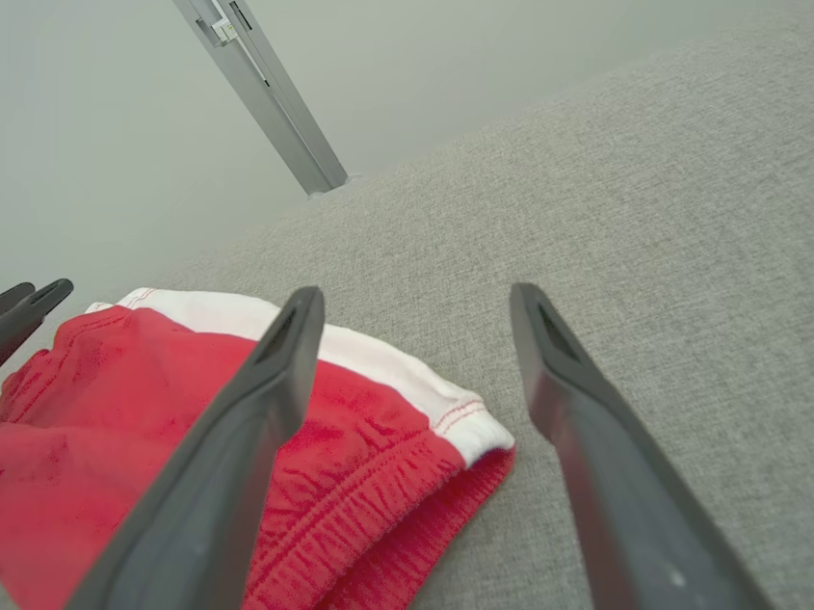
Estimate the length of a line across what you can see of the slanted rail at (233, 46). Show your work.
Physical size ≈ 7.5 cm
Endpoints: (214, 60), (262, 28)
Apparent size = √((262 - 214)² + (60 - 28)²) = 58 px
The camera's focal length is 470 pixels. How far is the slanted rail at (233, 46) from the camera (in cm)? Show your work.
Depth = focal length × physical size / apparent size = 470 × 7.5 / 58 = 60.8 cm
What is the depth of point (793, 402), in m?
0.125
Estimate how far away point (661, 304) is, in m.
0.161
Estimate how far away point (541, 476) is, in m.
0.139
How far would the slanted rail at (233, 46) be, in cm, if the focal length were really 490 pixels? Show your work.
Depth = focal length × physical size / apparent size = 490 × 7.5 / 58 = 63.4 cm
